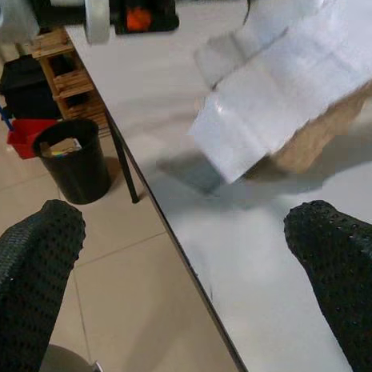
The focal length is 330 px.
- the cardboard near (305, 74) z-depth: 186 millimeters
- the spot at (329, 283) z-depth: 81 millimeters
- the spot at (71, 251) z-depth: 89 millimeters
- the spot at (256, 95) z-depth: 188 millimeters
